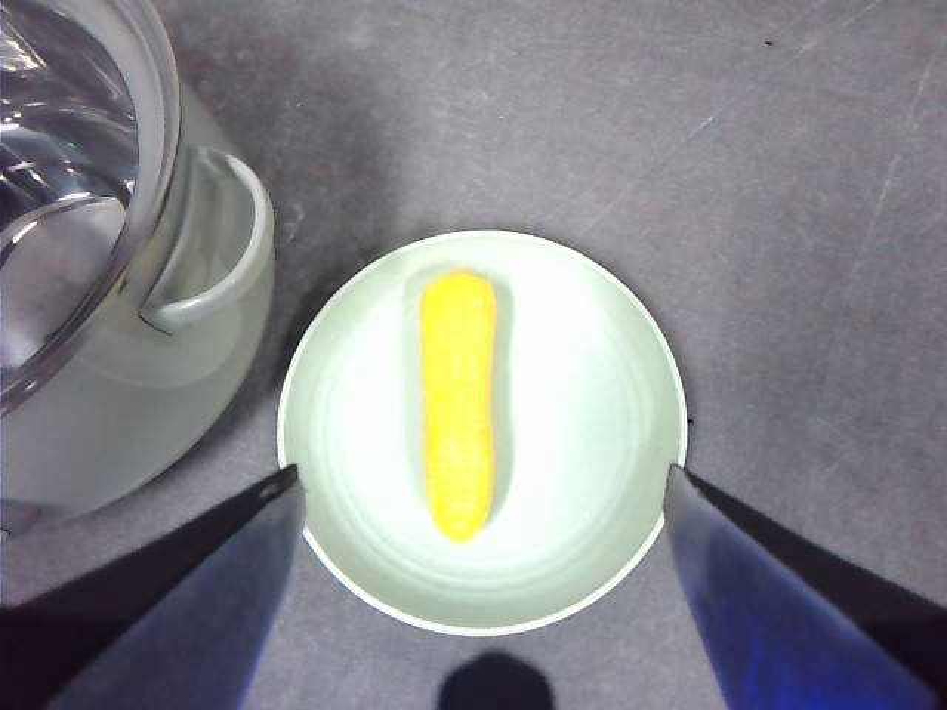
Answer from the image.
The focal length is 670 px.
how wide the corn is?
A: 3.1 centimetres B: 4.9 centimetres
A
